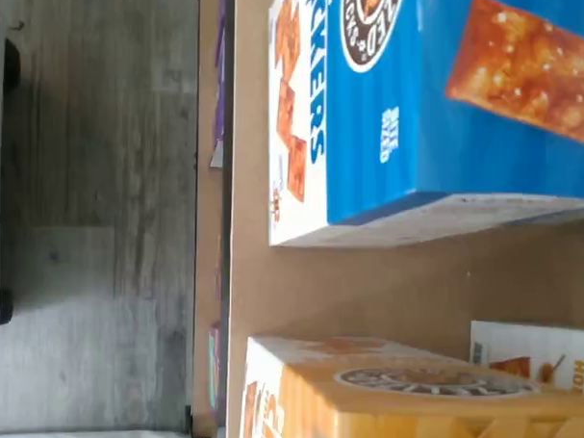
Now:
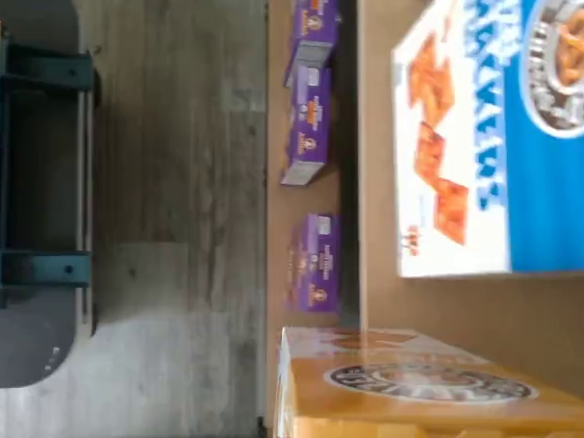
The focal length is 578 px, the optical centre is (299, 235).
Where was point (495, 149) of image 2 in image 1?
[322, 95]
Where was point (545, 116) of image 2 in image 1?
[352, 52]
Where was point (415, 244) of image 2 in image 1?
[277, 208]
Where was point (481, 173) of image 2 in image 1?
[313, 124]
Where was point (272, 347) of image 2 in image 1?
[200, 335]
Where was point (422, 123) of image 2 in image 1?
[282, 80]
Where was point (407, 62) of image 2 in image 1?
[276, 17]
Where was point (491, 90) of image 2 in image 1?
[321, 33]
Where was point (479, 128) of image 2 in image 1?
[313, 76]
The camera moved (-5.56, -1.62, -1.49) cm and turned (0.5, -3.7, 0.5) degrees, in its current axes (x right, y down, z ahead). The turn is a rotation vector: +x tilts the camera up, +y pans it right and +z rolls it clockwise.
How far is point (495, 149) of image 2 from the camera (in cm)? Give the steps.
In image 1: (322, 95)
Lens distortion: small
Without the rotation = (322, 95) rotated by (-0.5, 3.7, -0.5) degrees = (358, 99)
Disparity in x = 358 − 495 = -137 px
Pixels from centre = 358 − 299 = 59 px
Depth = (focal length × move right − pixels from centre × move ahead) ÷ disparity = (578 × (-5.56) − 59 × (-1.49)) ÷ (-137) = (-3213.68 − (-87.91)) ÷ (-137) = -3125.77 ÷ (-137) = 22.8 cm
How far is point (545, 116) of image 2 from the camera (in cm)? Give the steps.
In image 1: (352, 52)
Lens distortion: small
Without the rotation = (352, 52) rotated by (-0.5, 3.7, -0.5) degrees = (388, 55)
Disparity in x = 388 − 545 = -157 px
Pixels from centre = 388 − 299 = 89 px
Depth = (focal length × move right − pixels from centre × move ahead) ÷ disparity = (578 × (-5.56) − 89 × (-1.49)) ÷ (-157) = (-3213.68 − (-132.61)) ÷ (-157) = -3081.07 ÷ (-157) = 19.6 cm
